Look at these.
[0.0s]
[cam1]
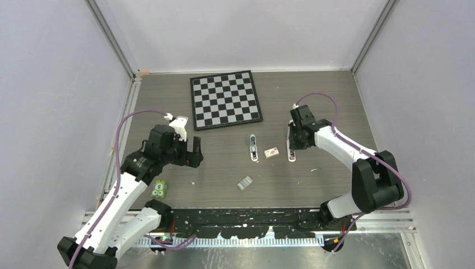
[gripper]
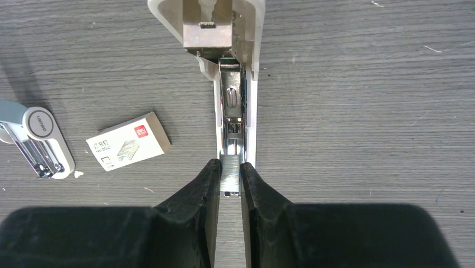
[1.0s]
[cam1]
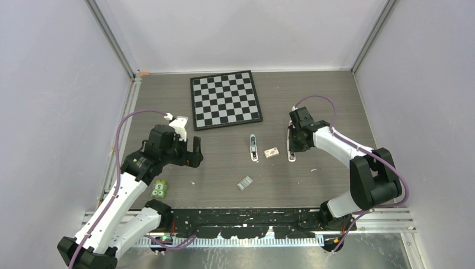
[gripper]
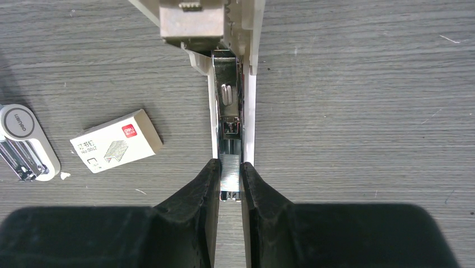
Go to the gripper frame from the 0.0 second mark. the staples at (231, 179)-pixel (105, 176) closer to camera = the staples at (231, 179)
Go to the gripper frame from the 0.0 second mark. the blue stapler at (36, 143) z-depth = 18.2 centimetres
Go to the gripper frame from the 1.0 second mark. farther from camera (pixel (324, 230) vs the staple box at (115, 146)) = the staple box at (115, 146)
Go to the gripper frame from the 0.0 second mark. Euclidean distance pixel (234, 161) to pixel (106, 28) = 12.4 centimetres
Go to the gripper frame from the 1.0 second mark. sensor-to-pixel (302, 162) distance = 18.2 centimetres
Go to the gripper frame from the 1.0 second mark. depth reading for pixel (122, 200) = 21.0 centimetres
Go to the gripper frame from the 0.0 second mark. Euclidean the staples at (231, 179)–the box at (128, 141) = 8.5 centimetres
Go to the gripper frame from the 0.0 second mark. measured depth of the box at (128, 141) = 17.8 centimetres
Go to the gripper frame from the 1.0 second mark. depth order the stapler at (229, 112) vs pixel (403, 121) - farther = pixel (403, 121)
